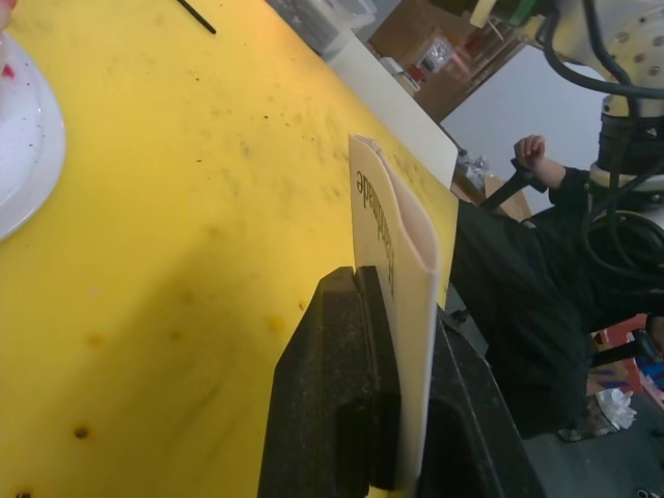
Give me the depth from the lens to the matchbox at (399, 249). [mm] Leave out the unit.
65
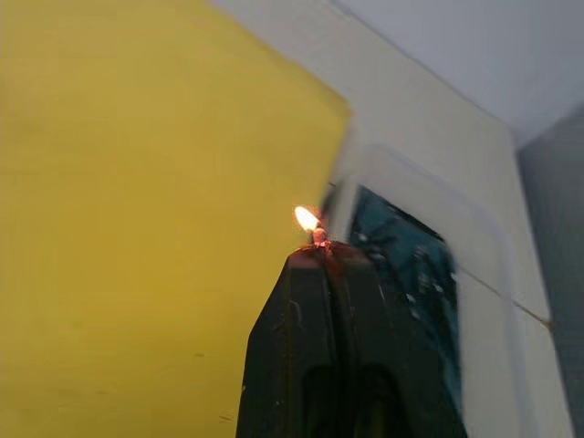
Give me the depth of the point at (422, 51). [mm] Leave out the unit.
563
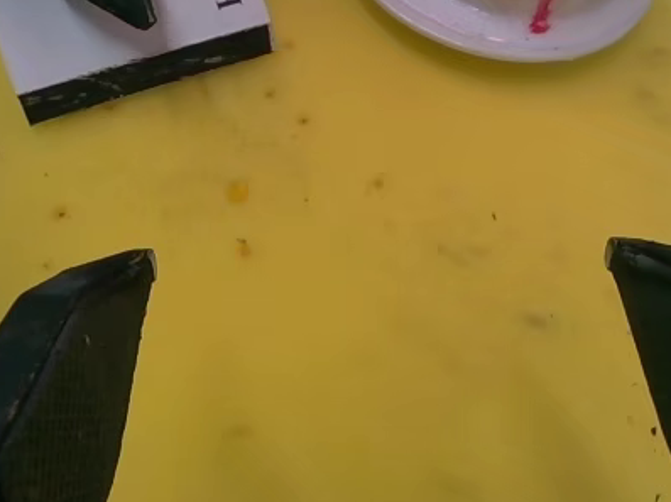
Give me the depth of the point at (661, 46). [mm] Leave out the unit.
241
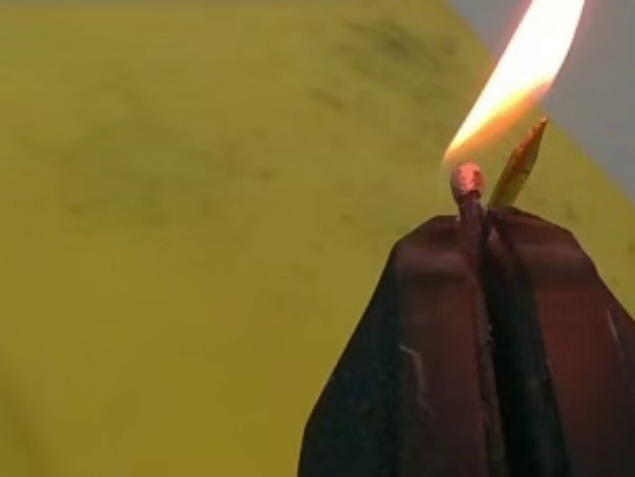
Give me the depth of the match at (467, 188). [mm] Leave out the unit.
104
